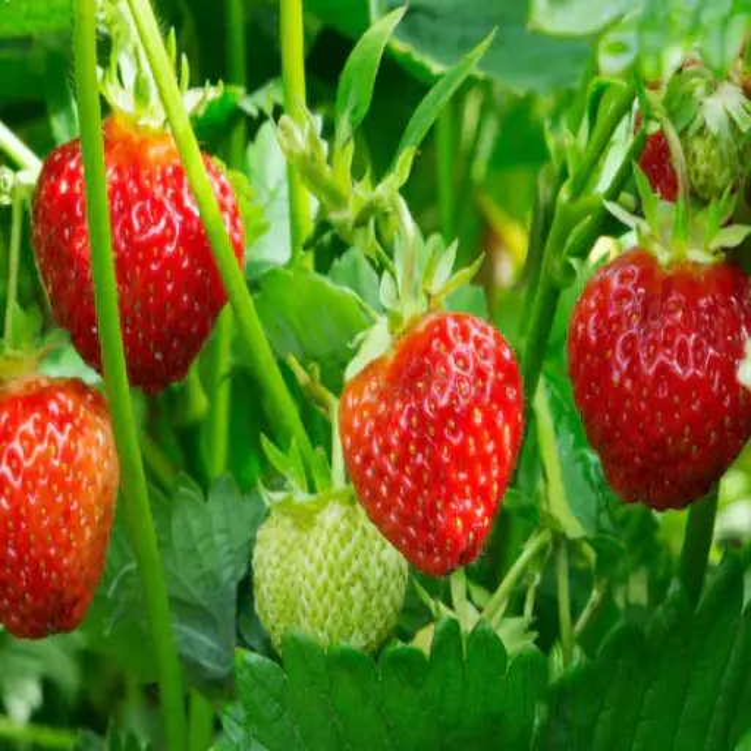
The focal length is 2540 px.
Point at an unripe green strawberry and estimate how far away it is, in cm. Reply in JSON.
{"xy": [327, 575], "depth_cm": 36.0}
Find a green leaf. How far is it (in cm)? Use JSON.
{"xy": [188, 577], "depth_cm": 42.6}
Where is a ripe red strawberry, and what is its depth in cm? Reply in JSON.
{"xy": [138, 247], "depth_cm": 36.3}
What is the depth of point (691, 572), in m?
0.375
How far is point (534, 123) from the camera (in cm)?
56.7
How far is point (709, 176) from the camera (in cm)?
32.9
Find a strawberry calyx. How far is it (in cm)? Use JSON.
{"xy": [299, 484], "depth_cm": 36.9}
